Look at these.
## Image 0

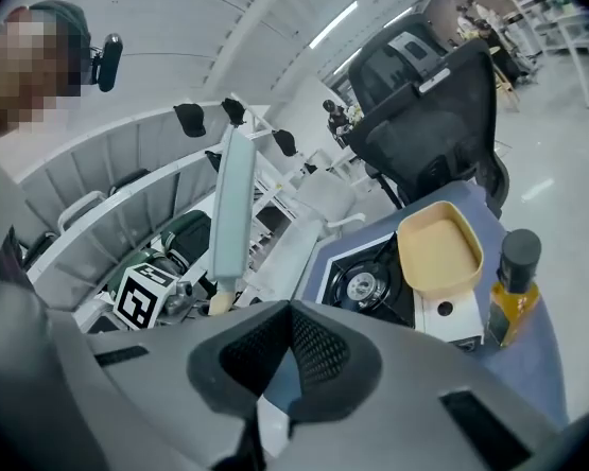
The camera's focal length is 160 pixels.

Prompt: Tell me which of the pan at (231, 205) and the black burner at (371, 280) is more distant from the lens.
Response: black burner

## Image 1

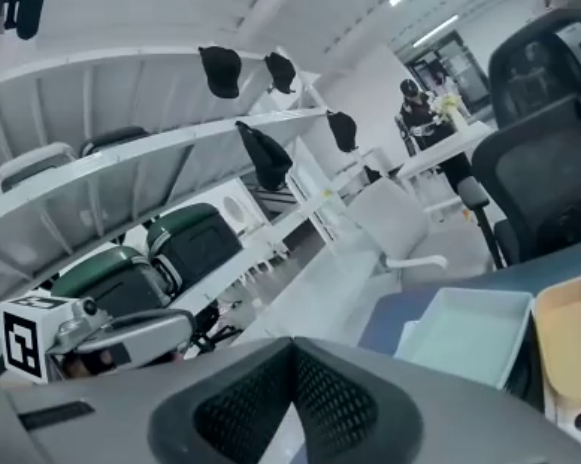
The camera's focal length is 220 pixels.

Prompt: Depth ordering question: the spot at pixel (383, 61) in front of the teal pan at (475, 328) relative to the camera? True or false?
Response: false

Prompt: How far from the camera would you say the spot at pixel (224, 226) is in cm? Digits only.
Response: 82.7

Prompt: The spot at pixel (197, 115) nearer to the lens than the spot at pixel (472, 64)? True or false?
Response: true

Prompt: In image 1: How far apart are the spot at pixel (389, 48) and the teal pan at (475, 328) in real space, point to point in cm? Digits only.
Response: 525.5

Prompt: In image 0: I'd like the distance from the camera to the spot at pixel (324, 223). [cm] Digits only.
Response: 122.9

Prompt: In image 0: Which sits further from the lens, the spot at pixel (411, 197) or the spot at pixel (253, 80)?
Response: spot at pixel (253, 80)

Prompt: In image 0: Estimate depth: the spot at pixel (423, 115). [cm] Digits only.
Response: 27.5

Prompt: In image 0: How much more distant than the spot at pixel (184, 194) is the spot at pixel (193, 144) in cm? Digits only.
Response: 26.0

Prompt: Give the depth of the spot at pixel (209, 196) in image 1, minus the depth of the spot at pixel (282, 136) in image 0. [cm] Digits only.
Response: 237.1

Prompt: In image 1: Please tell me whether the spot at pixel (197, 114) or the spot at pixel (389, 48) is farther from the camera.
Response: spot at pixel (389, 48)

